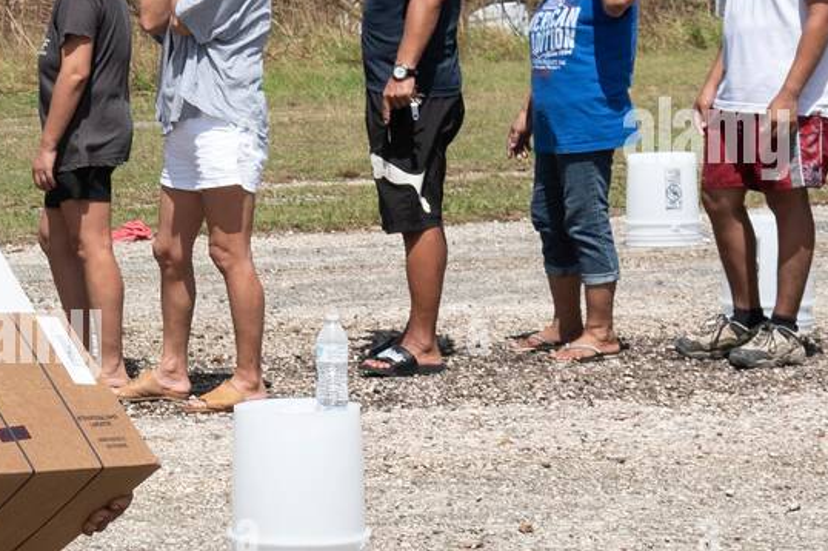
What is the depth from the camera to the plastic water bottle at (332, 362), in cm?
800.4
